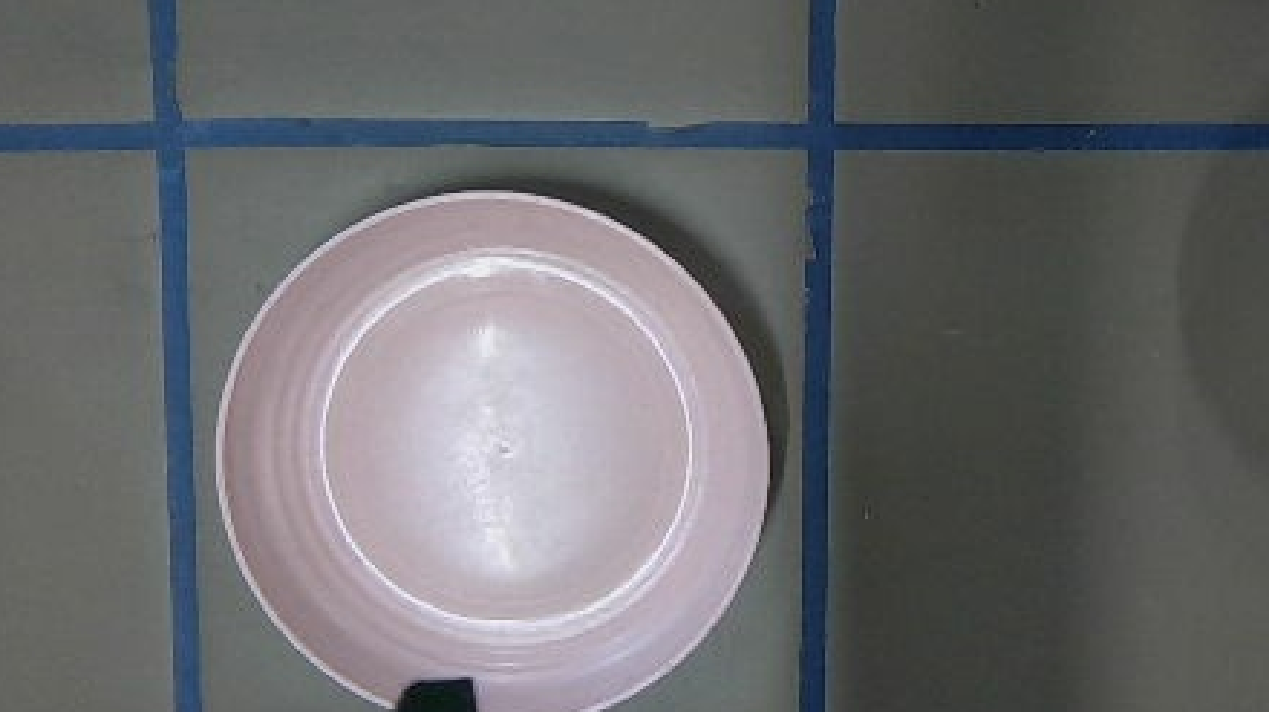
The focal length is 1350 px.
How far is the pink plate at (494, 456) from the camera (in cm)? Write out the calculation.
Actual size ≈ 20.8 cm
Edges: (222, 393), (763, 521)
Size in pixels = √((763 - 222)² + (521 - 393)²) = 556 px
Depth = focal length · actual size / size in pixels = 1350 · 20.8 / 556 = 50.5 cm
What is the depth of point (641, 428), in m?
0.520
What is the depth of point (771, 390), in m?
0.521
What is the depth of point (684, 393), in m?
0.517
